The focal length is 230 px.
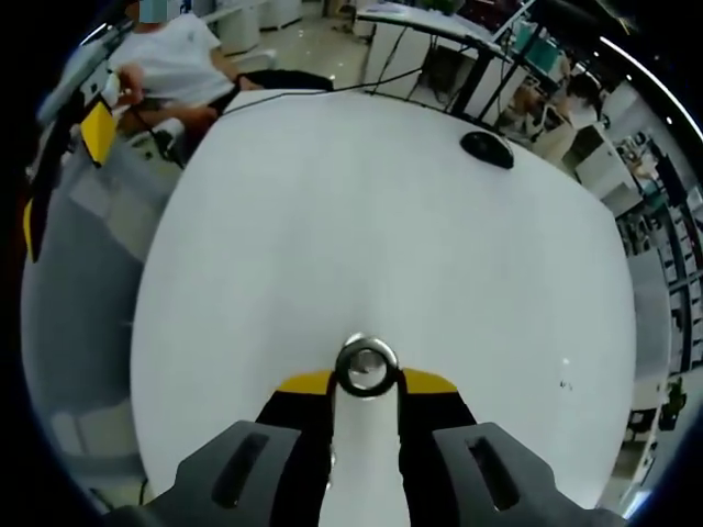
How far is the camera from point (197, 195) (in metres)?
0.232

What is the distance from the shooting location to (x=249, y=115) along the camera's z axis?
0.287m

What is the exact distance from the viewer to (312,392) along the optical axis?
81 mm

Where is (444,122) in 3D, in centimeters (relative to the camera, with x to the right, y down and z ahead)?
(15.2, -26.0, 33.6)

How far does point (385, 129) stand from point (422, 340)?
0.294m

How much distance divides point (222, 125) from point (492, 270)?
17.62 inches

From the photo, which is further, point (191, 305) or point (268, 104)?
point (268, 104)

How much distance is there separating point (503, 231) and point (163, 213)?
458 mm

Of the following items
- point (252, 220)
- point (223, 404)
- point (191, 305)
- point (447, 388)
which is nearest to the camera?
point (447, 388)

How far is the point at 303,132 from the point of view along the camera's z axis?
0.282 meters

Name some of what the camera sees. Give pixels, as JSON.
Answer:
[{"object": "washer", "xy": [367, 365]}]

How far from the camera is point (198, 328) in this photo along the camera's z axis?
18.7 cm

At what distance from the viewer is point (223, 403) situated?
168mm

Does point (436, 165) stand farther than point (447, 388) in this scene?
Yes

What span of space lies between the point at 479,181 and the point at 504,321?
20.1 cm

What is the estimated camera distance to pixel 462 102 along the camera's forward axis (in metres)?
0.488

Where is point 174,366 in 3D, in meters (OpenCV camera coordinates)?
(-0.191, 0.101, 0.169)

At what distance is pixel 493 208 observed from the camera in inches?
11.16
